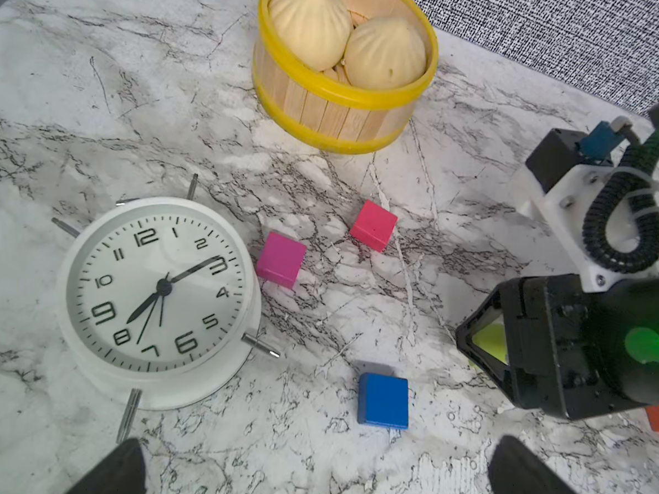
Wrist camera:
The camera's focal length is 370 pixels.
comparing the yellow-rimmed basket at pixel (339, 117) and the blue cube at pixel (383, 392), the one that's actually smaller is the blue cube.
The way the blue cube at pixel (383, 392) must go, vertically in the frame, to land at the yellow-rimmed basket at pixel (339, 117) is up.
